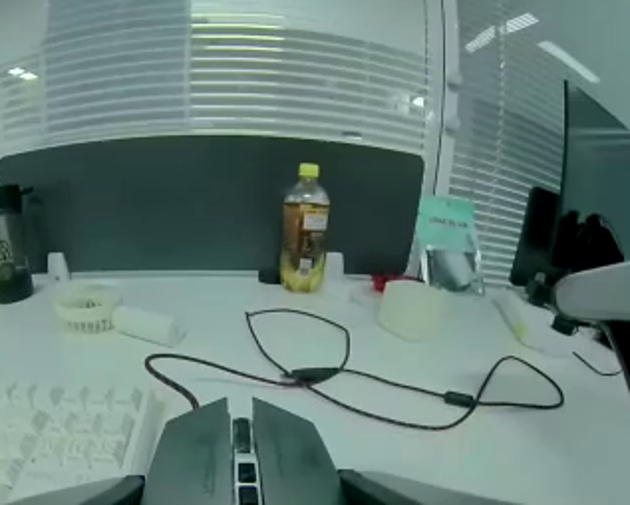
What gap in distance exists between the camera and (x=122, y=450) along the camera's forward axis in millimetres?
117

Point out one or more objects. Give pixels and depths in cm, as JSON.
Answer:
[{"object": "bottle", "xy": [305, 227], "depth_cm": 47.8}, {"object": "mouse", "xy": [247, 478], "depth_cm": 7.0}]

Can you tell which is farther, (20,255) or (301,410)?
(20,255)

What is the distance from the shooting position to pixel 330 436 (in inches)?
7.73

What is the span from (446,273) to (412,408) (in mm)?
404

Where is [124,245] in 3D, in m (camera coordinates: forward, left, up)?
(0.478, 0.338, 0.027)

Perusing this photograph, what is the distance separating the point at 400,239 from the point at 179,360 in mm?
477

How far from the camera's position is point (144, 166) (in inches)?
18.22

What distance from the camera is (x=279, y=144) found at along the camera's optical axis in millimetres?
517

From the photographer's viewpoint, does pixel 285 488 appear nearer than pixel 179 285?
Yes

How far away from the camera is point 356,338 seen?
14.27 inches

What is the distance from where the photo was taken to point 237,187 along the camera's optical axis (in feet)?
1.685

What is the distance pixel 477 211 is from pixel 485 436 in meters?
0.578

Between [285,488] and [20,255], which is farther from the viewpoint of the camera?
[20,255]

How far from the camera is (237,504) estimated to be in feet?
0.196

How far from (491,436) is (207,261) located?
1.602 ft

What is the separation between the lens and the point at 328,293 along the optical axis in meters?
0.512

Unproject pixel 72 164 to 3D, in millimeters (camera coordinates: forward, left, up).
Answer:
(424, 403, 181)
